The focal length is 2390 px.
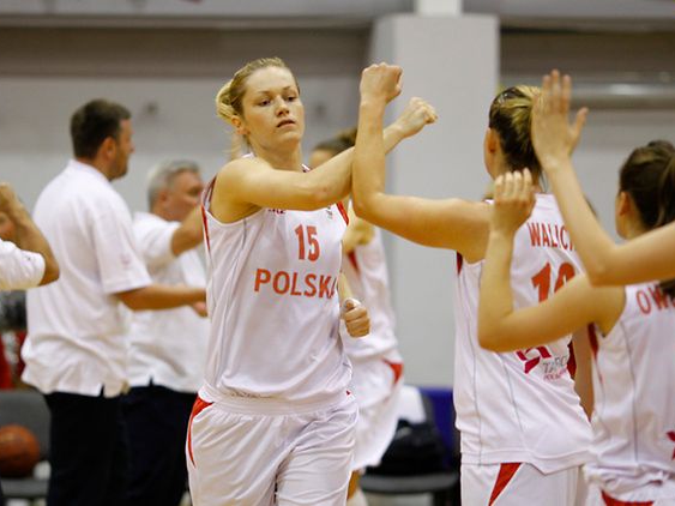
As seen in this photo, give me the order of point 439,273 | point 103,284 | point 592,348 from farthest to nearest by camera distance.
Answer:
point 439,273 > point 103,284 > point 592,348

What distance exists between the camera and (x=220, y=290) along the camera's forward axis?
24.5ft

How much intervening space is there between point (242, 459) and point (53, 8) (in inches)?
438

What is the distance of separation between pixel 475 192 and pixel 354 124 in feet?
5.55

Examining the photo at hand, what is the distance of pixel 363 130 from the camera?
21.7 feet

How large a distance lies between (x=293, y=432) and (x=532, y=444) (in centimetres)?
101

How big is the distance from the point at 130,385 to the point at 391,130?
6.17 meters

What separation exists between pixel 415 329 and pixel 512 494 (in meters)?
11.7

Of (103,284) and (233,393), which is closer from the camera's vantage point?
(233,393)

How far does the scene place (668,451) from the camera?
20.0ft

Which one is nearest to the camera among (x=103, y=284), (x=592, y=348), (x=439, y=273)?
(x=592, y=348)

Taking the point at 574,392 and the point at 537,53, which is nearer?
the point at 574,392

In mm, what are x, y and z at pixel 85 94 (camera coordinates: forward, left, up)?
(19035, 2006, 1266)

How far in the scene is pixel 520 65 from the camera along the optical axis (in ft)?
65.7

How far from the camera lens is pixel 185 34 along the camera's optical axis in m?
19.2

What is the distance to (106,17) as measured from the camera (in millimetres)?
18238

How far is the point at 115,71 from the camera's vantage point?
19.1 metres

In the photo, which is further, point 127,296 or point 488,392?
point 127,296

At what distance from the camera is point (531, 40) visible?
20.0 metres

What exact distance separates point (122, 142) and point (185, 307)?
1322 mm

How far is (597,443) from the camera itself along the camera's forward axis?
6307 millimetres

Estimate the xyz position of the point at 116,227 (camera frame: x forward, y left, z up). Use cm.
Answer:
(1146, 106, 12)

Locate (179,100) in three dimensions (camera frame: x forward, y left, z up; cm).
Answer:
(1928, 128, 123)
